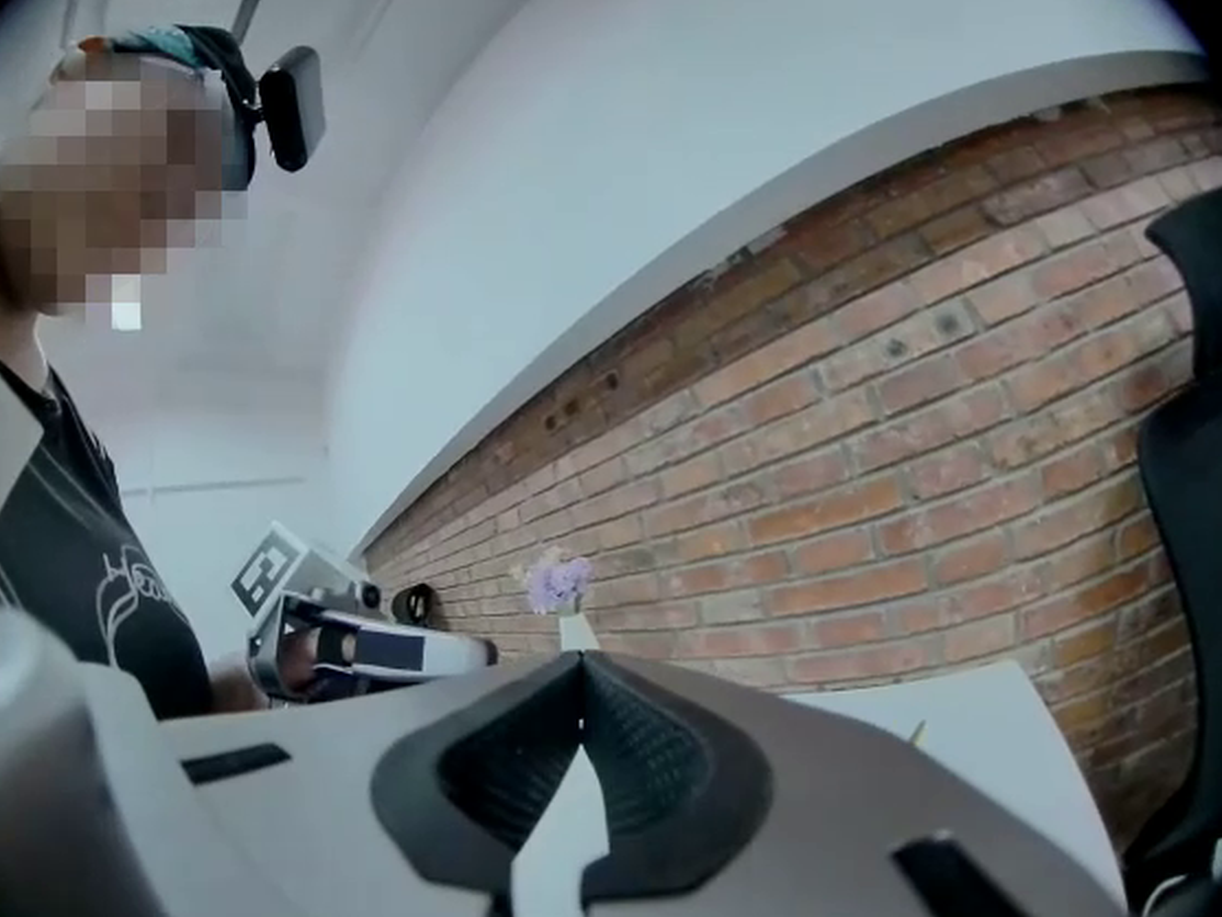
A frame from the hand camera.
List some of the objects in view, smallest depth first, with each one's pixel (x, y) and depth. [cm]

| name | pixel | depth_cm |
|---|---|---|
| purple flower | [551, 586] | 56.8 |
| white vase | [575, 632] | 59.5 |
| black tape roll | [415, 604] | 134.3 |

